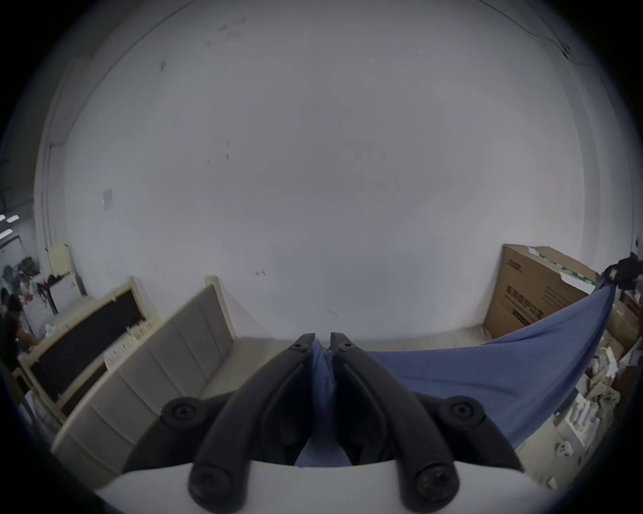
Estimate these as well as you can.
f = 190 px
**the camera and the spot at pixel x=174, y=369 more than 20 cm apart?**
Yes

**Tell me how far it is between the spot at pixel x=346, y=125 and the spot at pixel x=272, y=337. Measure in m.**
That's roughly 1.09 m.

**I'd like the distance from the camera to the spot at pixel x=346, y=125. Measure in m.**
Around 0.62 m.

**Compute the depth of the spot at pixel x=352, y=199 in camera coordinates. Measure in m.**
I'd estimate 0.72 m.

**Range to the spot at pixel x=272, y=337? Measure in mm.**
The spot at pixel x=272, y=337 sits about 980 mm away.

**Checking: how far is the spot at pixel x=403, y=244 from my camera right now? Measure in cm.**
The depth is 76 cm.

